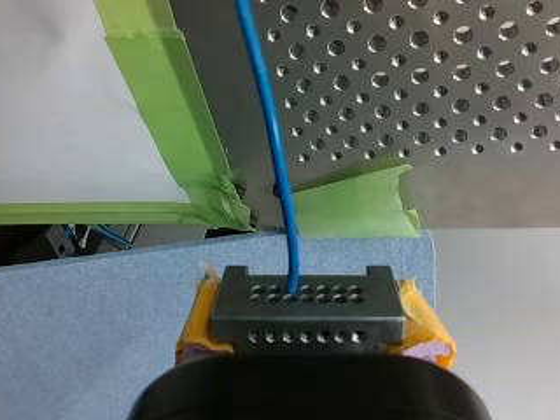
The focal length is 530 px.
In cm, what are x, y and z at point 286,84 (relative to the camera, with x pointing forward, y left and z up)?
(28.7, -0.3, 6.8)

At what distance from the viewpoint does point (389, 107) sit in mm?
286

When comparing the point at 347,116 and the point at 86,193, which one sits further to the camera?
the point at 86,193

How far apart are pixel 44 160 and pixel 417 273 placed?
0.28 meters

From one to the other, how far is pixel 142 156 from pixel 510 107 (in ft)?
0.74

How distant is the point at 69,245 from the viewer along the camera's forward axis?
2.993 feet

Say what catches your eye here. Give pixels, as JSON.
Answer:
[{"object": "blue cable", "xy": [272, 142]}]

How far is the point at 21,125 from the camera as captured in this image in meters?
0.35

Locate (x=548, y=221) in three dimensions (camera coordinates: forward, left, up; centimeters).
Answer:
(32.7, -16.9, -0.7)

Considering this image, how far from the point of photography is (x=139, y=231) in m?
1.07

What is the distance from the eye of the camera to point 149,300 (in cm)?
41.0

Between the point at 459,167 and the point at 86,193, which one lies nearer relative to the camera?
the point at 459,167

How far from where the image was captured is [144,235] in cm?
107.4

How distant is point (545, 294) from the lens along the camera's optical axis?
695mm

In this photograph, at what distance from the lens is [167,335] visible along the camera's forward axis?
0.43m

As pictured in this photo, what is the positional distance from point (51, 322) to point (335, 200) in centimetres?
25.6

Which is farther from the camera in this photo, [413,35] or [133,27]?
[133,27]

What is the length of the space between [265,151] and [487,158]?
131 millimetres
